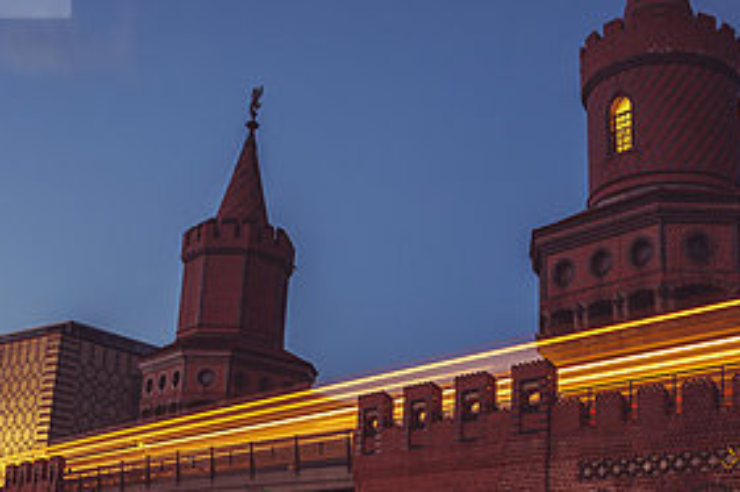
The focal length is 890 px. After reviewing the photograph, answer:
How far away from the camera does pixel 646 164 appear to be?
125ft

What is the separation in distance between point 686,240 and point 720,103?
7.59 metres

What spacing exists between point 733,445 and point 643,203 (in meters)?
16.6

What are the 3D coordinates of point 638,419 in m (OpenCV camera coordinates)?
(7.47, 4.82, 23.84)

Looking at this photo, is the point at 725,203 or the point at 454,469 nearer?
the point at 454,469

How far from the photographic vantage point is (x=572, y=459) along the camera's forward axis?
25.1m

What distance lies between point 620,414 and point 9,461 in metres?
51.1

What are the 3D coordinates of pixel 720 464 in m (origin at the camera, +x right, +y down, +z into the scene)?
(9.00, 5.60, 21.71)

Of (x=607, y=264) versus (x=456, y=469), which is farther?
(x=607, y=264)

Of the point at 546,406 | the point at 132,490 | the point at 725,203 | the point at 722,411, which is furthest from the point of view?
the point at 132,490

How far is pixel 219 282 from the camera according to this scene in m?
62.4

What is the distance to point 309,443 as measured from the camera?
114ft

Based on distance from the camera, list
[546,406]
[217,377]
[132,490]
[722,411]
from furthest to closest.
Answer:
[217,377] → [132,490] → [546,406] → [722,411]

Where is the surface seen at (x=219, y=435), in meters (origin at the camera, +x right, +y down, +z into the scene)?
(-7.20, 9.24, 43.37)

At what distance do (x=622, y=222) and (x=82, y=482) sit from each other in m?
32.6

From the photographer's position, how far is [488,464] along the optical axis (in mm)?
27131

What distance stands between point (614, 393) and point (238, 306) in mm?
40047

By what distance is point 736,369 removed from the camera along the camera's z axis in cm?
2304

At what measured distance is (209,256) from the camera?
62914 mm

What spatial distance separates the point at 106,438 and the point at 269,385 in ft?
40.1

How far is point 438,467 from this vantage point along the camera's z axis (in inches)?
1123

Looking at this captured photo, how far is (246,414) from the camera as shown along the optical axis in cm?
4223

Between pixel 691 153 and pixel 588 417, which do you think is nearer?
pixel 588 417
